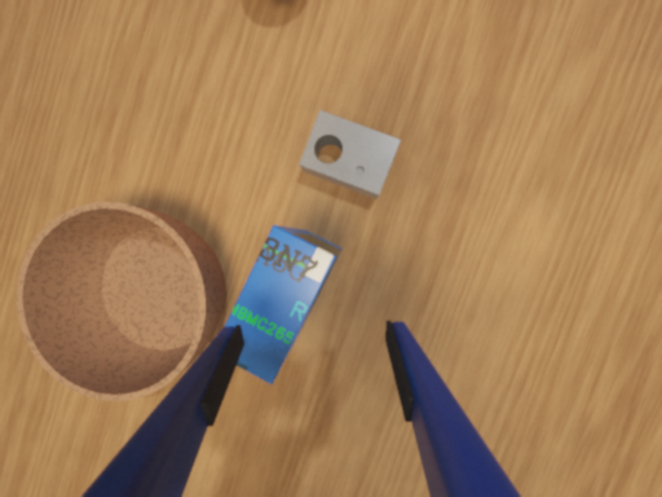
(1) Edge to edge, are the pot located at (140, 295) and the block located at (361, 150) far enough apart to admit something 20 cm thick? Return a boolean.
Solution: false
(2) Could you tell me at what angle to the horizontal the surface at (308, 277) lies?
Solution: about 0°
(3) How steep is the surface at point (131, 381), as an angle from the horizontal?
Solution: about 85°
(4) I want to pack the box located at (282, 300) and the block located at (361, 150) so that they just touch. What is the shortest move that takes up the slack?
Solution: about 5 cm
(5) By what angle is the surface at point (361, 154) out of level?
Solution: about 0°
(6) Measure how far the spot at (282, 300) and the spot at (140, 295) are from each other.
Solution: about 20 cm
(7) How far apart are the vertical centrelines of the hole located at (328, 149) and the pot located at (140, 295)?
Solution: about 20 cm
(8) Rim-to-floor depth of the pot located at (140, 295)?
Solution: about 6 cm
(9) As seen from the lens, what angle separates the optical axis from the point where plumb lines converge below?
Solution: about 5°
